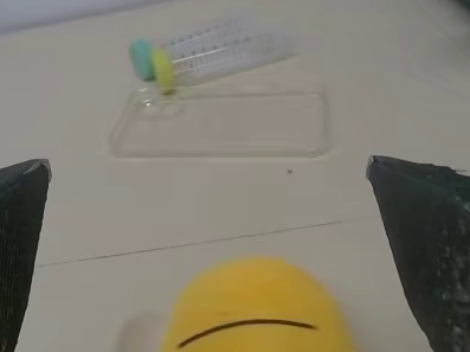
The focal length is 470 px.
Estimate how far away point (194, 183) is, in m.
0.300
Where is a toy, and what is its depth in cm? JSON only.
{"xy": [261, 336], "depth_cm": 15.6}
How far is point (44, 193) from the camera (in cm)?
9.9
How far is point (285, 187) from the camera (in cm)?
27.8
